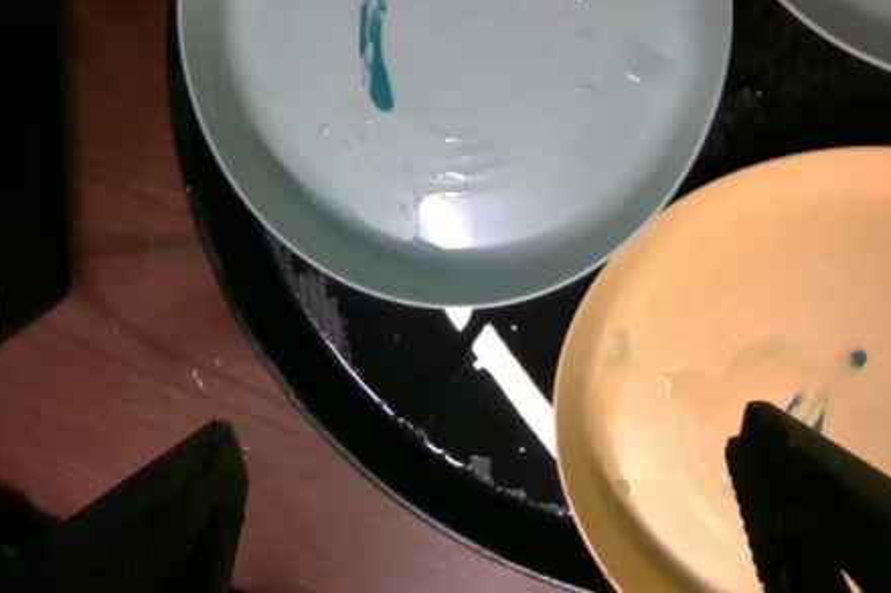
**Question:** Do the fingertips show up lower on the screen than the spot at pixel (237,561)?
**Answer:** No

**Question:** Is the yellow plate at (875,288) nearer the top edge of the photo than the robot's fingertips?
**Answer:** Yes

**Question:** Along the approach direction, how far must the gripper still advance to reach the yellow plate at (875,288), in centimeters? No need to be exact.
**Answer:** About 11 centimeters

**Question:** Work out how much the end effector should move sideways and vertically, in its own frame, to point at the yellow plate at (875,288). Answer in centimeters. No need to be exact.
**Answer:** Right 13 centimeters, down 3 centimeters

